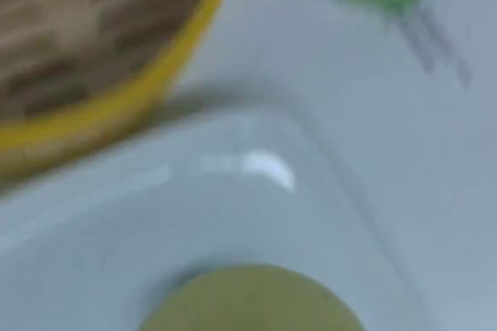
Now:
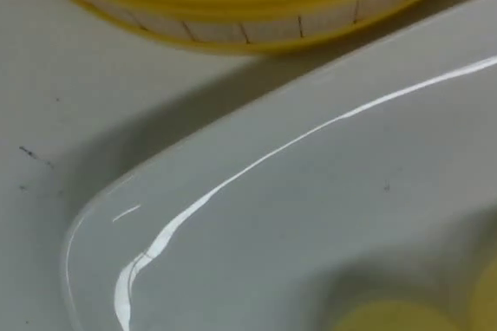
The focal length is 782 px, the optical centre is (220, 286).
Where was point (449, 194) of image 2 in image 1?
[153, 257]
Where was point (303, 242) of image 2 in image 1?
[41, 303]
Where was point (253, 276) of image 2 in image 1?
out of view
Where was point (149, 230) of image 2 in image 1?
out of view
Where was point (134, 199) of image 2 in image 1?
out of view
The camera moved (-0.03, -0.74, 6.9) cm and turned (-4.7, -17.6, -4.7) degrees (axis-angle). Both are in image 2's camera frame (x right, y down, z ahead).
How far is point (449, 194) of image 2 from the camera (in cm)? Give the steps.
In image 1: (153, 257)
Lens distortion: small
Without the rotation = (153, 257) rotated by (4.7, 17.6, 4.7) degrees = (402, 195)
Shift in x = 402 - 449 = -47 px
Pixels from centre = 402 - 220 = 182 px
Depth = (focal length * move right - pixels from centre * move ahead) / shift = (782 * (-0.03) - 182 * 6.9) / (-47) = (-23.46 - 1255.8) / (-47) = -1279.26 / (-47) = 27.2 cm
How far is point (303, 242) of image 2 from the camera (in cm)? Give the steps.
In image 1: (41, 303)
Lens distortion: small
Without the rotation = (41, 303) rotated by (4.7, 17.6, 4.7) degrees = (286, 234)
Shift in x = 286 - 303 = -17 px
Pixels from centre = 286 - 220 = 66 px
Depth = (focal length * move right - pixels from centre * move ahead) / shift = (782 * (-0.03) - 66 * 6.9) / (-17) = (-23.46 - 455.4) / (-17) = -478.86 / (-17) = 28.2 cm
